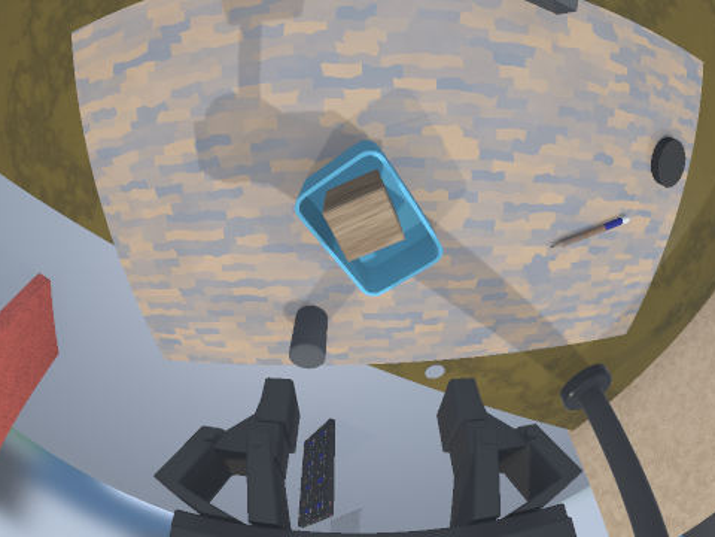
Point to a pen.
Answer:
(592, 231)

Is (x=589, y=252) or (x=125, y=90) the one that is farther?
(x=589, y=252)

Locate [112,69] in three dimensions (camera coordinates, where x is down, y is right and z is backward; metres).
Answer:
(-0.164, -0.201, -0.185)

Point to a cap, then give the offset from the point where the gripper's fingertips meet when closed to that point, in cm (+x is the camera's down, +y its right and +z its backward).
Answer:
[668,161], offset (-15.5, 31.5, -11.3)

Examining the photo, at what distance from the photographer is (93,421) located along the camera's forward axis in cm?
166.9

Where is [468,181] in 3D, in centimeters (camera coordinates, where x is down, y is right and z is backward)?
(-7.1, 9.0, -25.3)

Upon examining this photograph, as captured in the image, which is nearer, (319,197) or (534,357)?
(319,197)

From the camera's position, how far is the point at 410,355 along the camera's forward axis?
1.165 feet

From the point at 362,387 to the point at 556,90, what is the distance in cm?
133.2

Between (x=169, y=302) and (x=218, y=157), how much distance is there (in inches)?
6.62

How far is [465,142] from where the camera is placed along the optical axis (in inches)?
9.28

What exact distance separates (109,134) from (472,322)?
0.396 meters

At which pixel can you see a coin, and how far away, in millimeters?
(434,372), 372 millimeters

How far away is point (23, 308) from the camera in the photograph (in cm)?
85.6

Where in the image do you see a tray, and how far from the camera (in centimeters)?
(388, 260), 28.4 centimeters

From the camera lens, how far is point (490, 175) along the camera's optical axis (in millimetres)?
250

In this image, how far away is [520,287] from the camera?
31.1 cm

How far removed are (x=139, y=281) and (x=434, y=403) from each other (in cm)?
144.3

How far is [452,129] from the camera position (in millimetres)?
230

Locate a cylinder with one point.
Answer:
(309, 337)

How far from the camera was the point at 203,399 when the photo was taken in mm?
1420

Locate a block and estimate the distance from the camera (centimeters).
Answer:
(362, 215), 21.2 centimeters
